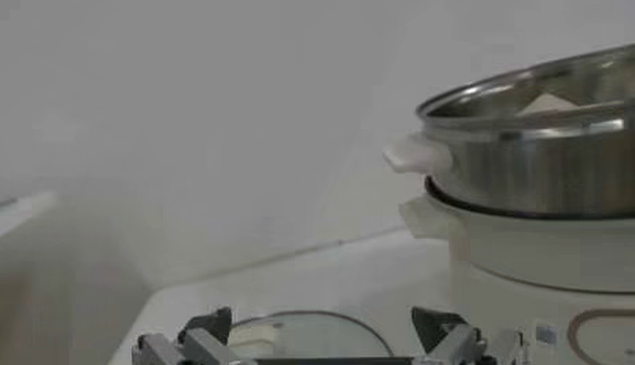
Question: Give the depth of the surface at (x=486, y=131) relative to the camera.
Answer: Maybe 317 mm.

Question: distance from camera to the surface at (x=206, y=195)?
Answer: Roughly 707 mm from the viewpoint.

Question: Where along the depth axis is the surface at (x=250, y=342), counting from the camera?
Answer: Estimated at 403 mm.

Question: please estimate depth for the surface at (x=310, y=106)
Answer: Around 684 mm.

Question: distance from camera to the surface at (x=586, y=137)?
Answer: It's about 274 mm away.

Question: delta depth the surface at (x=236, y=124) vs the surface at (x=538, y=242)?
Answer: 368 mm, approximately.

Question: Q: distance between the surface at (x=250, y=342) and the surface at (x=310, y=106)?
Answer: Approximately 386 mm.

